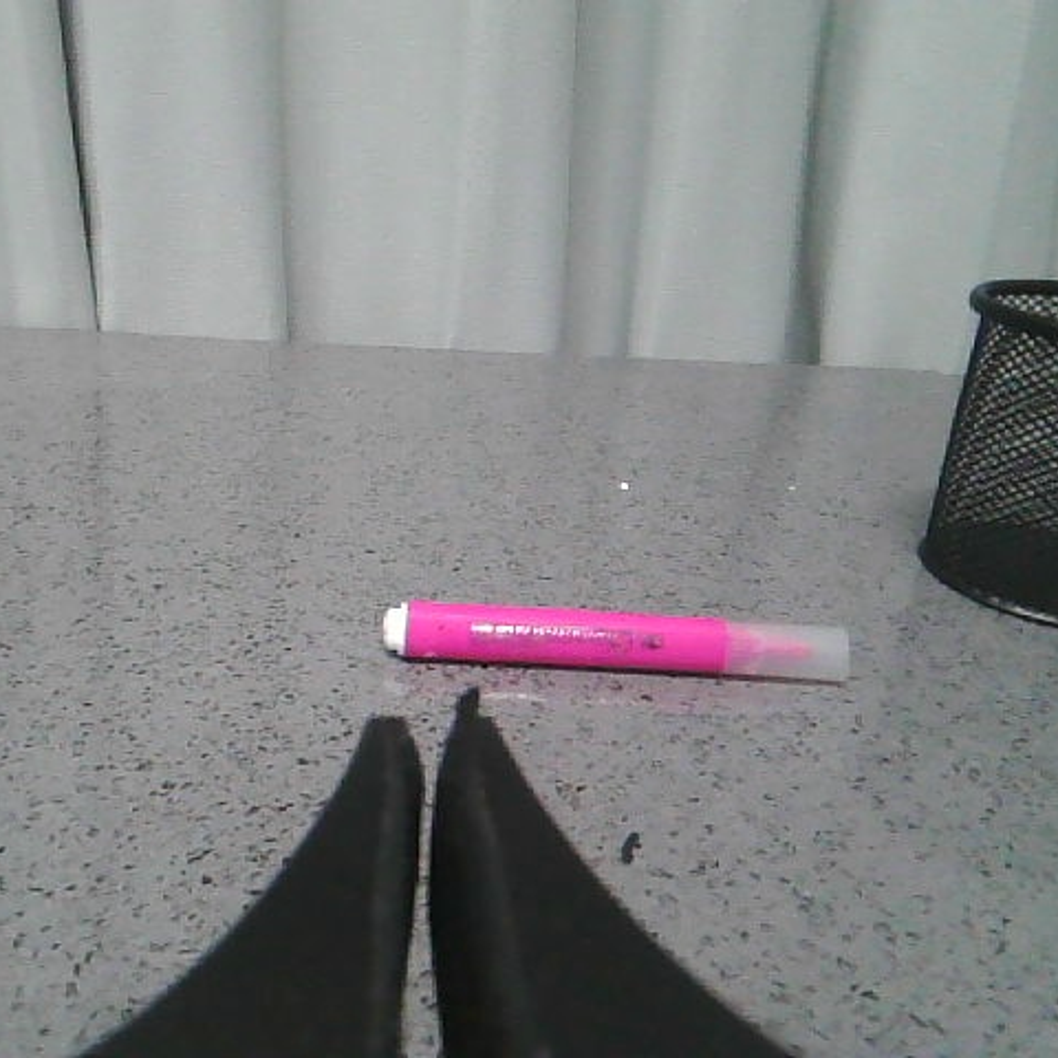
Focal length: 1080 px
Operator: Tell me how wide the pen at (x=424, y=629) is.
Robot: ~1.5 centimetres
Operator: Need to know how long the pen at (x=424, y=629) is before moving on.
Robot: ~13.2 centimetres
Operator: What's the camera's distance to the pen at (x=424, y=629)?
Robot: ~30.7 centimetres
